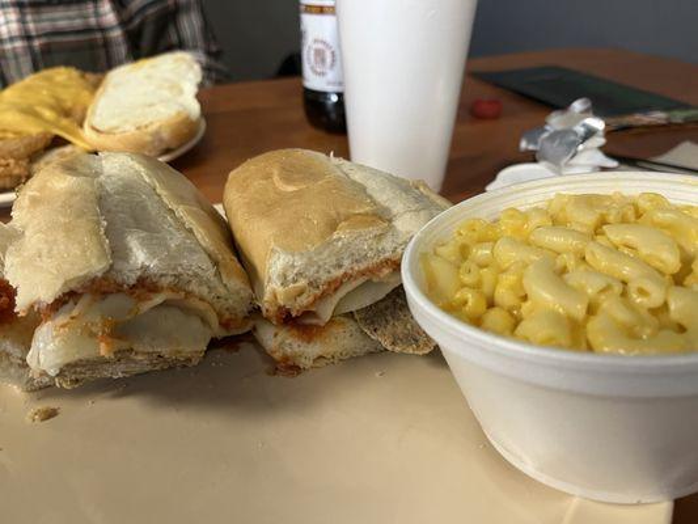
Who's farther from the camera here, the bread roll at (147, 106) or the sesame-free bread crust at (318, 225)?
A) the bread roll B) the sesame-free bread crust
A)
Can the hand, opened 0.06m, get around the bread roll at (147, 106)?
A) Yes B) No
B)
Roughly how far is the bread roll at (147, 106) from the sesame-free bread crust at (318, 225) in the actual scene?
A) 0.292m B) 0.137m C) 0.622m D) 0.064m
A)
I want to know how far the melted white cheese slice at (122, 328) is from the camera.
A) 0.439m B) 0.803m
A)
